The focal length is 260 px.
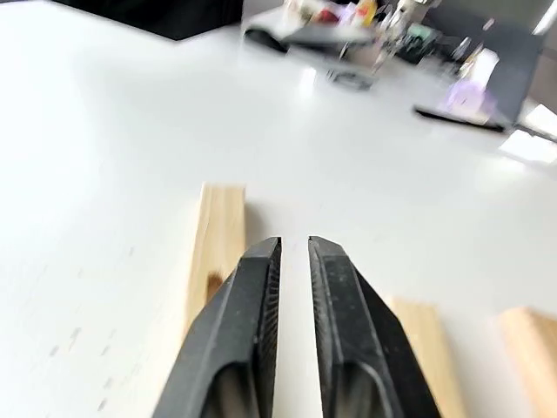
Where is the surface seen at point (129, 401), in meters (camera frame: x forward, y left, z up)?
(0.128, 0.077, -0.084)

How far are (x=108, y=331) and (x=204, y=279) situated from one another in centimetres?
5.7

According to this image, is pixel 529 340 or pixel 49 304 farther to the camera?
pixel 529 340

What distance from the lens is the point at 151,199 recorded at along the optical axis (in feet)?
0.703

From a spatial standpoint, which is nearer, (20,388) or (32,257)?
(20,388)

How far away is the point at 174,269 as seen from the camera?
180mm

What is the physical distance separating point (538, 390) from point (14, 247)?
35.4cm

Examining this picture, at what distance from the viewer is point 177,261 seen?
184 millimetres

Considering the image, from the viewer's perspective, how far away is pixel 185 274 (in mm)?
179

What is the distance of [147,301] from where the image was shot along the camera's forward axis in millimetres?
162

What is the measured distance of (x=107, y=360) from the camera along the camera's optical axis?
0.448 ft

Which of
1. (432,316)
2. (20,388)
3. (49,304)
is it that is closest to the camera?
(20,388)

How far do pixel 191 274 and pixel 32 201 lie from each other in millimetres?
134

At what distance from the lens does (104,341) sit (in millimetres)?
142

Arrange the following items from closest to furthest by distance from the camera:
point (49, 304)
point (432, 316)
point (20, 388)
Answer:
point (20, 388) < point (49, 304) < point (432, 316)

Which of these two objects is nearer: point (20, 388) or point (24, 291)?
point (20, 388)

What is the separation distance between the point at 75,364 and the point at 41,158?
6.84 inches

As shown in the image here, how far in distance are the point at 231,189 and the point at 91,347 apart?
0.436 ft

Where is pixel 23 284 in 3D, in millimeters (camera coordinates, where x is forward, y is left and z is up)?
(150, 151, -33)

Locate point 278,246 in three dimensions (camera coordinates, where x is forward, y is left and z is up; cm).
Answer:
(9.2, 0.3, -0.7)

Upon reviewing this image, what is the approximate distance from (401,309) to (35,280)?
0.227 metres

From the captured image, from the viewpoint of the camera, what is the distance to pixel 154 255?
0.600ft

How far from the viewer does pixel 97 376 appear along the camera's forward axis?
0.131m
